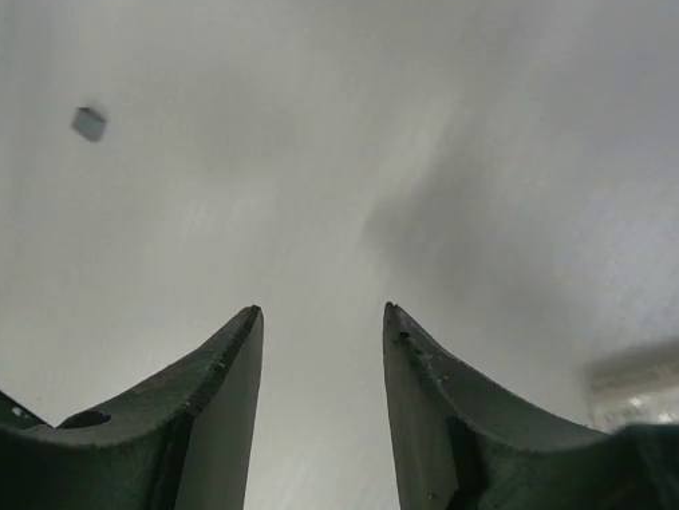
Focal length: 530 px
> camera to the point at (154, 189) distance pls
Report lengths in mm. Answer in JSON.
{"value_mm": 231}
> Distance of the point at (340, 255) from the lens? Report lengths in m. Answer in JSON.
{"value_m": 0.208}
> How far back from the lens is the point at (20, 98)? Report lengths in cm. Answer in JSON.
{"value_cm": 24.5}
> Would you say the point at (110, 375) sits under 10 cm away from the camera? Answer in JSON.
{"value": false}
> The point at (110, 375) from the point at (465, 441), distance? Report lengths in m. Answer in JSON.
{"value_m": 0.247}
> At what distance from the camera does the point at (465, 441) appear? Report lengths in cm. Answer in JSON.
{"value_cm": 6.3}
